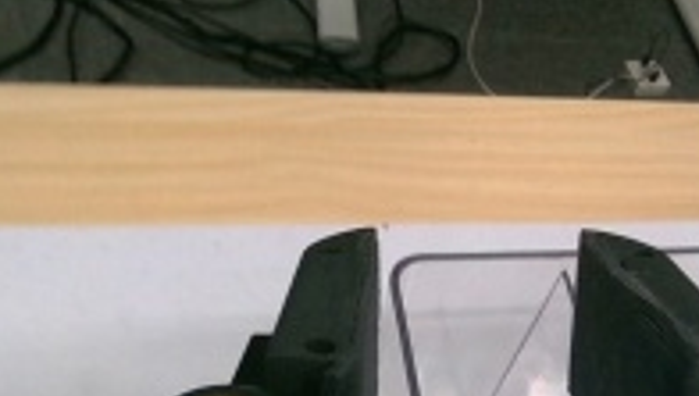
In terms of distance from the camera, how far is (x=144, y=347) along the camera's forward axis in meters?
0.259

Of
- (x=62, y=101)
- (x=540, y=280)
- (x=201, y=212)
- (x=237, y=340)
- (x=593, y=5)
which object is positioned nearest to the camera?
(x=237, y=340)

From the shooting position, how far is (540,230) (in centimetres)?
31.0

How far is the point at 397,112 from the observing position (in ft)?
1.229

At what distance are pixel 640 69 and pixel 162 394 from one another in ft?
4.315

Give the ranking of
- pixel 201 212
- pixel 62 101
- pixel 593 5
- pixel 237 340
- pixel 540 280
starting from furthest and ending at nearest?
pixel 593 5, pixel 62 101, pixel 201 212, pixel 540 280, pixel 237 340

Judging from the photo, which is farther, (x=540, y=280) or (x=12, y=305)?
(x=540, y=280)

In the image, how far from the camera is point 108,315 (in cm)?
26.6

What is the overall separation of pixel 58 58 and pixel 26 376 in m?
1.112

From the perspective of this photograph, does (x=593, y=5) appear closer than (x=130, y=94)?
No

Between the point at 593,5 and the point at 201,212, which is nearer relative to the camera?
the point at 201,212

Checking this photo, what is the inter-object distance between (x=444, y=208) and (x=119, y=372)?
0.153 m

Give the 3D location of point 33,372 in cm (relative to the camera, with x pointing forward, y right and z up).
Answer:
(25.0, -9.9, -5.6)

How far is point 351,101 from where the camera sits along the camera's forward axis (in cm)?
37.6

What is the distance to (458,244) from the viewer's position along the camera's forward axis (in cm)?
30.1

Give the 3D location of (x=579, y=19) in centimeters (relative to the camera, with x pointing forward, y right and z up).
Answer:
(148.2, 44.0, 33.7)

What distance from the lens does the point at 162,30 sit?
4.352ft

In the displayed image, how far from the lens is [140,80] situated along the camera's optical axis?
125.7cm

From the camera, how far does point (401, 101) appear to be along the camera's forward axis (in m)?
0.380

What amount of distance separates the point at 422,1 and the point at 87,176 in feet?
3.957

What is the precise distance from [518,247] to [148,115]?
172 mm

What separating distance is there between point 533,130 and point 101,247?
20.7 centimetres

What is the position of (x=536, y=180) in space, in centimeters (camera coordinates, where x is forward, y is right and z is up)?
(35.6, 8.7, 0.8)
